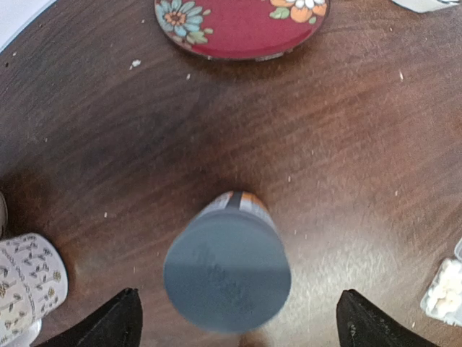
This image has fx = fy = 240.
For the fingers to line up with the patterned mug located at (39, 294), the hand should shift 184 mm to the left.
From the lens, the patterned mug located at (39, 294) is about 155 mm away.
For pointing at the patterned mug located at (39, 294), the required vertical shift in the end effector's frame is down.
